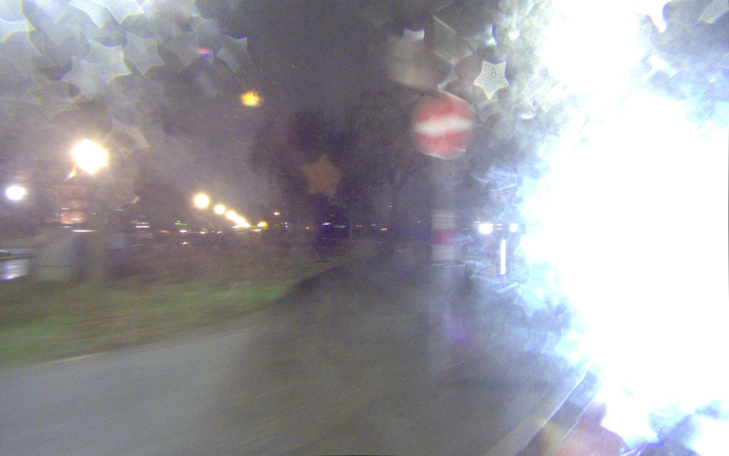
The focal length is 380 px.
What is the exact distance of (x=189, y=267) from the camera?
12.2m

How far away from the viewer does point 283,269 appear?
12127 millimetres

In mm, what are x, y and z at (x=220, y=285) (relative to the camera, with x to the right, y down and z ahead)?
(-3213, 1386, 8730)

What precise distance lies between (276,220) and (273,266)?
17151mm

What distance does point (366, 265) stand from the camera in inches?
576

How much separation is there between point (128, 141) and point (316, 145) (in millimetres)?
19300

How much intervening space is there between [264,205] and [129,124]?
67.8 feet

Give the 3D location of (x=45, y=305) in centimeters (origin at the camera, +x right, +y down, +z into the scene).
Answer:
(-508, 127, 609)

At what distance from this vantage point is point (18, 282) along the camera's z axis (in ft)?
34.5

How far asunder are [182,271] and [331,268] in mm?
4670

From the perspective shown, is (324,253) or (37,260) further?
(324,253)

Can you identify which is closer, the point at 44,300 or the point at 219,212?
the point at 44,300

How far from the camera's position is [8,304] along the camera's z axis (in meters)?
6.66

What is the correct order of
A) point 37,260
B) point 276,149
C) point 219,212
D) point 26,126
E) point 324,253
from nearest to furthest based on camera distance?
point 26,126, point 37,260, point 324,253, point 276,149, point 219,212

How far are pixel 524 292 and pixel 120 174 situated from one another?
235ft

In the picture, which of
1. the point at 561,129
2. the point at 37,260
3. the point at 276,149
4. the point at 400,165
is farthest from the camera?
the point at 400,165

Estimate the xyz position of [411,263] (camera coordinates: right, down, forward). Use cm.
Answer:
(207, 156, 1519)

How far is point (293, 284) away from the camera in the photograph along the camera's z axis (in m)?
9.62

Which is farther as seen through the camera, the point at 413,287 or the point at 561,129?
the point at 561,129

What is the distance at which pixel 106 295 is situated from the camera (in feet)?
21.0

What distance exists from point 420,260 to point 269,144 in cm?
1476

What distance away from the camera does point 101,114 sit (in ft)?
25.2

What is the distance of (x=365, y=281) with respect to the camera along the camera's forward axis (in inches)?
404
